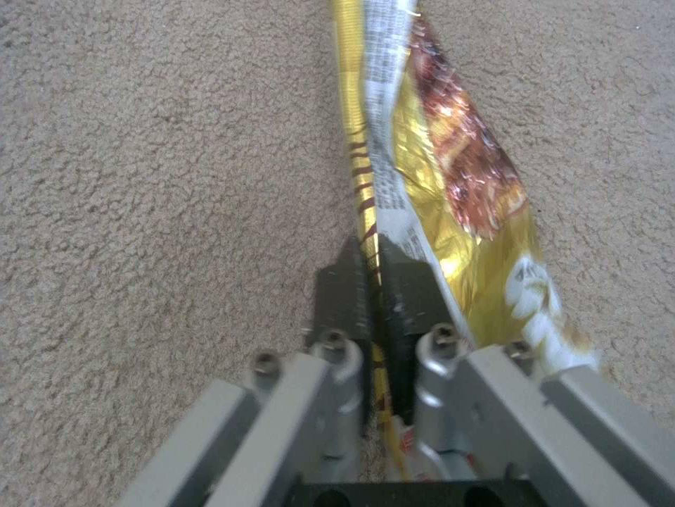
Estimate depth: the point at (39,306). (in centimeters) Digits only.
12.0
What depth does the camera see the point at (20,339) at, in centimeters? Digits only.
11.6
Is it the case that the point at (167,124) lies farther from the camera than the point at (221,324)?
Yes.
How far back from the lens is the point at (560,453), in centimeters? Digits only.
6.2
